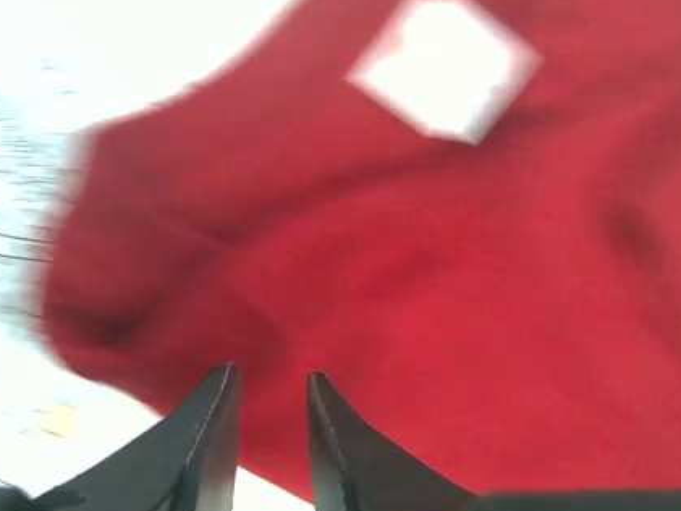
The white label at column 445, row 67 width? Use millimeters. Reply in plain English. The real width of the white label at column 445, row 67 is roughly 37 millimeters.
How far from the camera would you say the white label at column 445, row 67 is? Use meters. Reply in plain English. The camera sees the white label at column 445, row 67 at a depth of 0.153 meters.
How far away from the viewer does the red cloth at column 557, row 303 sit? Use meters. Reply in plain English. The depth of the red cloth at column 557, row 303 is 0.172 meters.
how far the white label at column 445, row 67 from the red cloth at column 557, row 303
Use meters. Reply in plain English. The distance separating the white label at column 445, row 67 and the red cloth at column 557, row 303 is roughly 0.070 meters.
